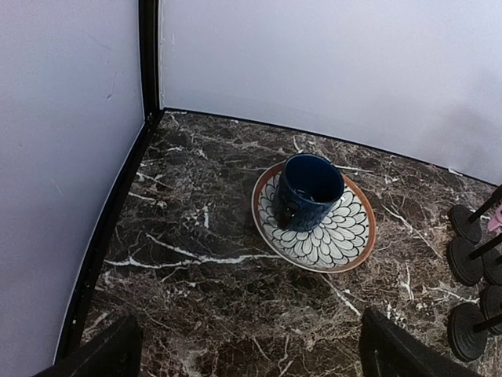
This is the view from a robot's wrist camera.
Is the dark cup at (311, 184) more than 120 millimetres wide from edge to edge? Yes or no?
no
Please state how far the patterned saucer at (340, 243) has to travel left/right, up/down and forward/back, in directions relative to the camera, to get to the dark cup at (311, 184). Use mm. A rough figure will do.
left 47 millimetres; up 91 millimetres; forward 11 millimetres
